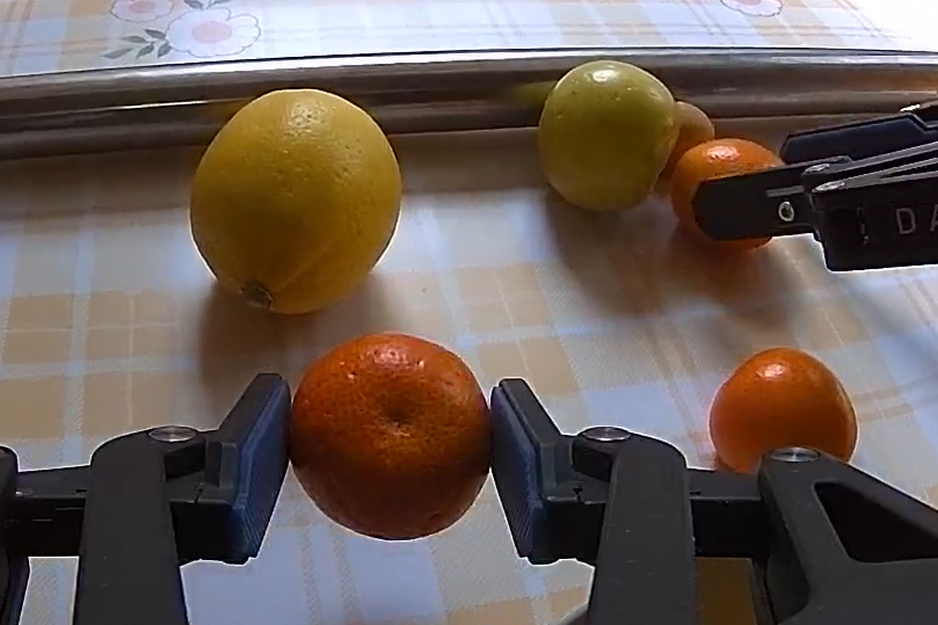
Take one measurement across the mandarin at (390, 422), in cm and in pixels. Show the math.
Real size ≈ 3.5 cm
Edges: (390, 333), (390, 539)
Size in the image = 539 - 333 = 206 px
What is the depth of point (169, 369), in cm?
22.2
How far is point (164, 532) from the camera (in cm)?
8.1
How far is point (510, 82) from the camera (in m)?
0.29
